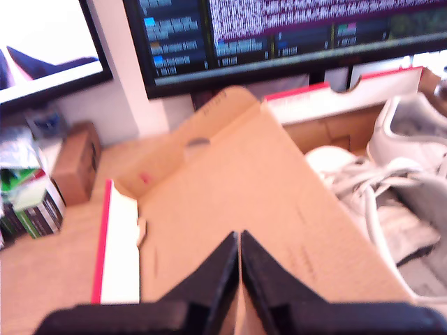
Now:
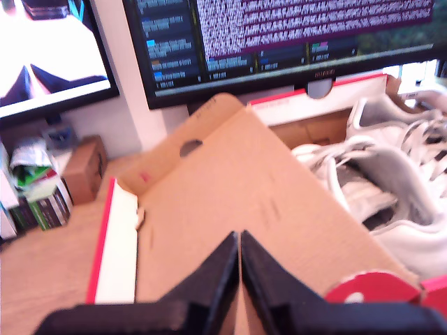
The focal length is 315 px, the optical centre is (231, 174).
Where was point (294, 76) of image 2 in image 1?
[315, 63]
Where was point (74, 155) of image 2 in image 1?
[64, 147]
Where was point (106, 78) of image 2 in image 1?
[97, 59]
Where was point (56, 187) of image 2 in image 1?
[45, 192]
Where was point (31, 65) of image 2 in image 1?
[8, 47]
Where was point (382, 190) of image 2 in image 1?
[420, 219]
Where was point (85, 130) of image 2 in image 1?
[75, 116]
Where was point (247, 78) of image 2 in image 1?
[261, 65]
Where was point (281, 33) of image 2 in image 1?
[303, 12]
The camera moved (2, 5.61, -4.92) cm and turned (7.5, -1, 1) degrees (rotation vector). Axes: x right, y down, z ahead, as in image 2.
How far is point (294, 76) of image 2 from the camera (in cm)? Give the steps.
In image 1: (315, 63)
Lens distortion: small
Without the rotation = (315, 63) rotated by (-7.5, 1, -1) degrees = (316, 106)
Disparity in y = 106 − 76 = 30 px
Pixels from centre = 106 − 174 = -68 px
Depth = (focal length × move down − pixels from centre × move ahead) / disparity = (315 × 5.61 − (-68) × (-4.92)) / 30 = (1767.15 − 334.56) / 30 = 1432.59 / 30 = 47.8 cm
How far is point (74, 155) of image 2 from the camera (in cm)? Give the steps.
In image 1: (64, 147)
Lens distortion: small
Without the rotation = (64, 147) rotated by (-7.5, 1, -1) degrees = (71, 191)
Disparity in y = 191 − 155 = 36 px
Pixels from centre = 191 − 174 = 17 px
Depth = (focal length × move down − pixels from centre × move ahead) / disparity = (315 × 5.61 − 17 × (-4.92)) / 36 = (1767.15 − (-83.64)) / 36 = 1850.79 / 36 = 51.4 cm
